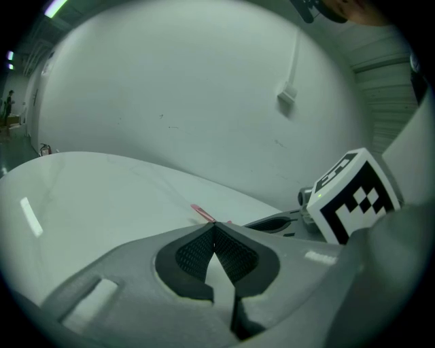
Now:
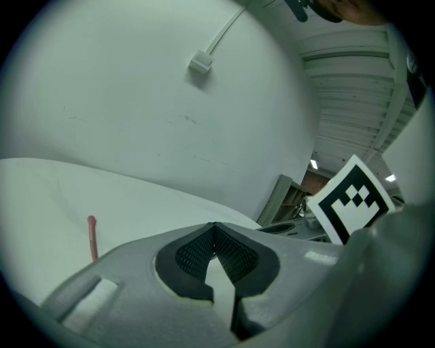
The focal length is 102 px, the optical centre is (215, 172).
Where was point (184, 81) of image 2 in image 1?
[274, 109]
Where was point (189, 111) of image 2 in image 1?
[279, 136]
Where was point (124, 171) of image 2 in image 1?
[221, 181]
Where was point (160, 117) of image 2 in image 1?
[257, 139]
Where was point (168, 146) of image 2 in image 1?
[260, 164]
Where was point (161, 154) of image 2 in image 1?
[254, 170]
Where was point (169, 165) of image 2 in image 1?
[258, 180]
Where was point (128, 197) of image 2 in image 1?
[237, 205]
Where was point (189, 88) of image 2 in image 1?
[279, 116]
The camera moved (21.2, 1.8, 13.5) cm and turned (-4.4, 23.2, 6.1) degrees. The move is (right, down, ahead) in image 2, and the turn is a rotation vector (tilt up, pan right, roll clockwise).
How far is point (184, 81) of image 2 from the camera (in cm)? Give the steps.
Match in image 1: (274, 109)
Lens distortion: too large to triangulate
Estimated depth ≈ 34.5 cm
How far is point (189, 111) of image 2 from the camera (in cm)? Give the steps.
Match in image 1: (279, 136)
Lens distortion: too large to triangulate
Estimated depth ≈ 40.7 cm
